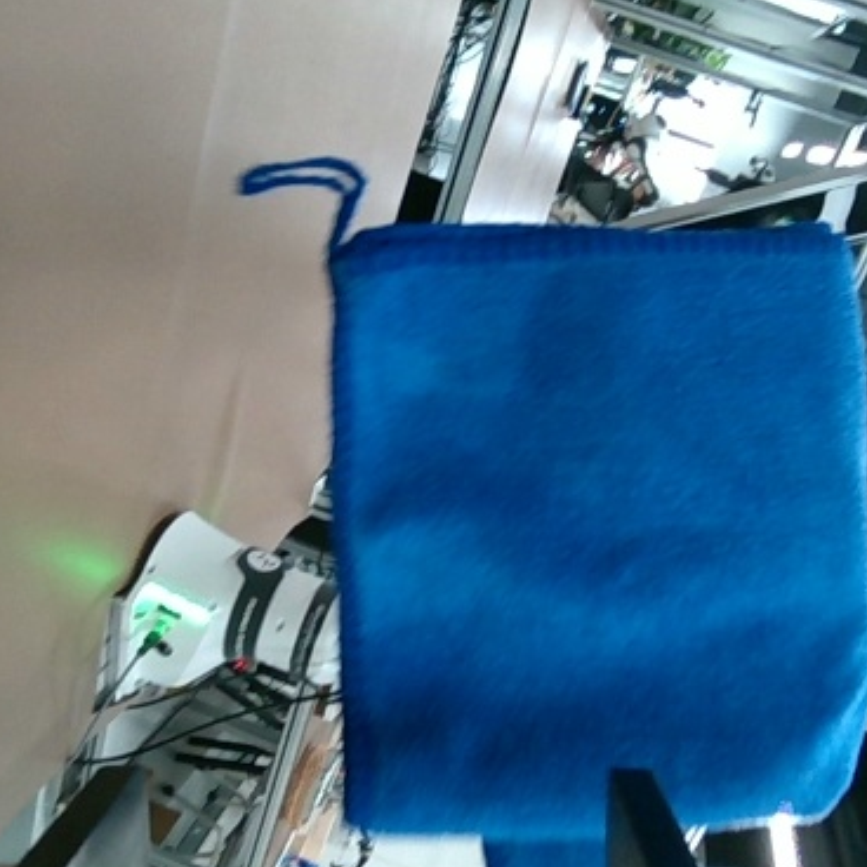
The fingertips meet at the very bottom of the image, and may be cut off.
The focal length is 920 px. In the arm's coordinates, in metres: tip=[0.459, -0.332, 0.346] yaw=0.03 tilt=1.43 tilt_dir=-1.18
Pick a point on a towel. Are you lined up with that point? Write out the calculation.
Towel: pixel (590, 550)
Going straight down, the gripper lands: left of the picture
Error right in the picture ≈ 0.061 m
Error up in the picture ≈ 0.006 m
Picture right, in the arm's axes = (cos(yaw), sin(yaw)) = (cos(0.03), sin(0.03)) = (1.000, 0.030)
Picture up, in the arm's axes = (-sin(yaw), cos(yaw)) = (-0.030, 1.000)
Move = error right × picture right + error up × picture up = 0.061 × (1.000, 0.030) + 0.006 × (-0.030, 1.000) = (0.061, 0.008) m
Goal = tip + move = (0.459, -0.332) + (0.061, 0.008) = (0.520, -0.324) m
Distance to move = √(0.061² + 0.008²) = 0.062 m
Lined up (within 0.02 m)? 0.062 ≥ 0.02, so no
